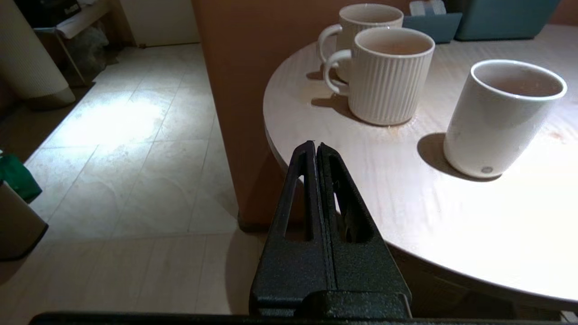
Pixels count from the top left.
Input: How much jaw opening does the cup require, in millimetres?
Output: 79 millimeters
